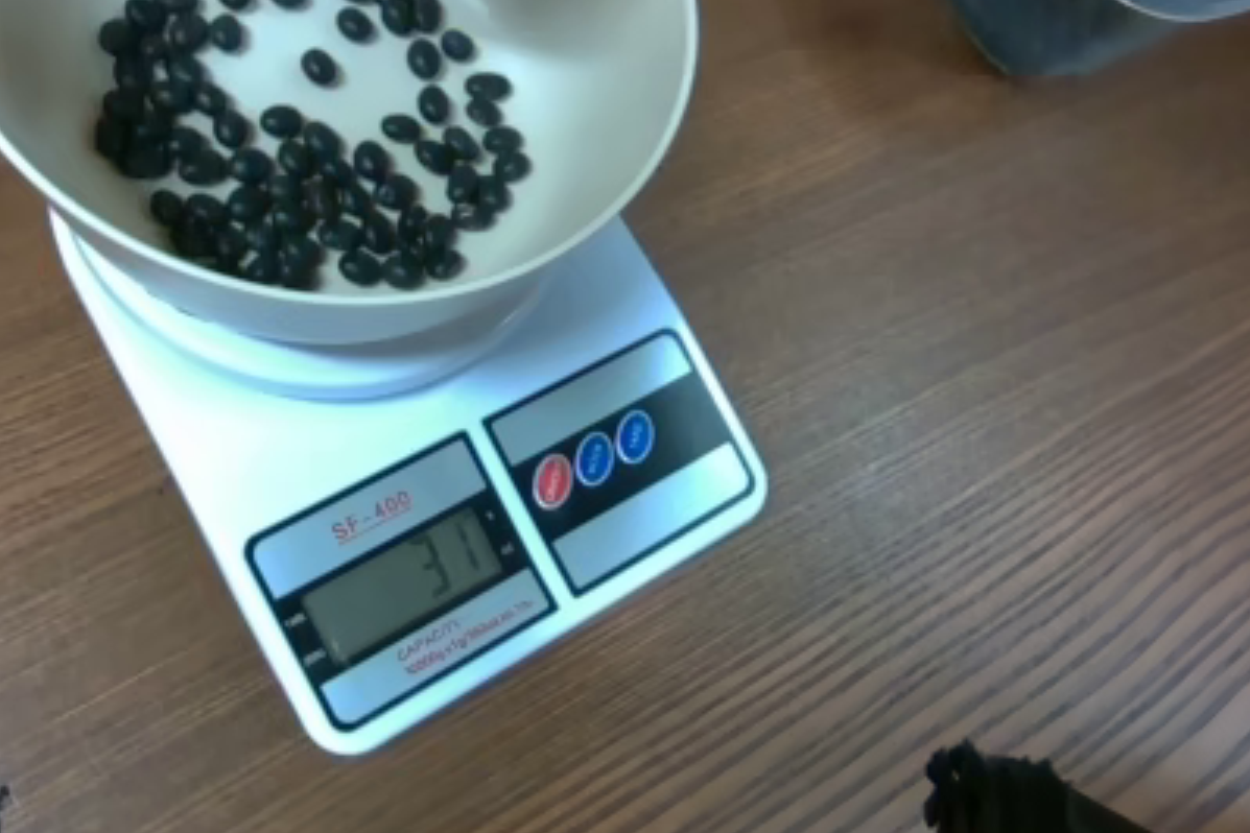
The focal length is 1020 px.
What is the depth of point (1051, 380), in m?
0.359
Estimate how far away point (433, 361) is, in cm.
27.1
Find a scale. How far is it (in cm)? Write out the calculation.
Position in the image: (449, 483)
Opposite edges: (188, 497), (644, 254)
Size in pixels = sqrt((644 - 188)^2 + (497 - 254)^2) = 517 px
Physical size: about 15.0 cm
Depth = focal length * physical size / size in pixels = 1020 * 15.0 / 517 = 29.6 cm
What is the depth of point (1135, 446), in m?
0.359
